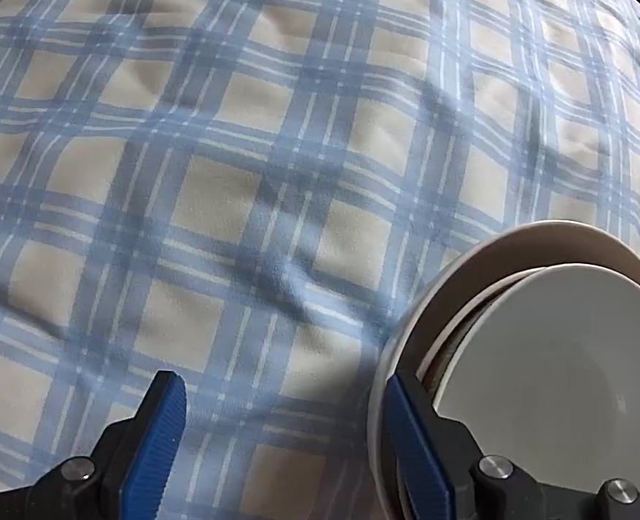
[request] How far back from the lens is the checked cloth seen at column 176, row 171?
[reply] About 0.168 metres.
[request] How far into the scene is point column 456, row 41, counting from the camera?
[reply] Approximately 0.219 metres.
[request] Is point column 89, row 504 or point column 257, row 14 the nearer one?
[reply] I'd say point column 89, row 504.
